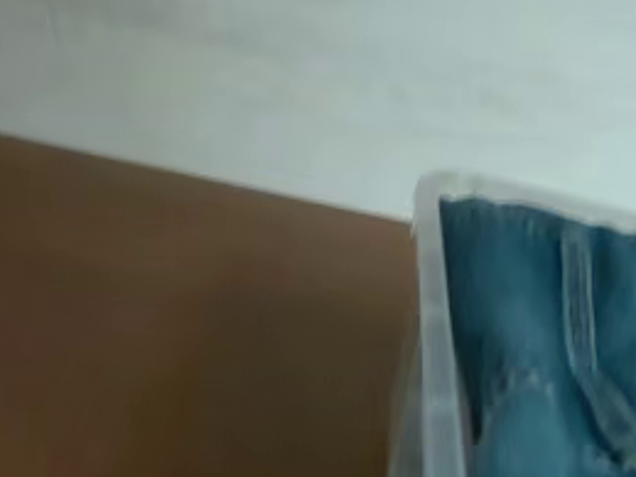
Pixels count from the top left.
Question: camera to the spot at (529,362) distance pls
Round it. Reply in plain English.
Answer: I'd say 0.27 meters.

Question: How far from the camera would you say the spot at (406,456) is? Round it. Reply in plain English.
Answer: About 0.42 meters.

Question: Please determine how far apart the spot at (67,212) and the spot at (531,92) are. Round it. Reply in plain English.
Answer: About 0.36 meters.

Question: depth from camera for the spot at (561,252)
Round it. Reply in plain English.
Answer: I'd estimate 0.36 meters.

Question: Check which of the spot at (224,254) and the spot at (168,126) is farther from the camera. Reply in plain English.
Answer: That's the spot at (168,126).

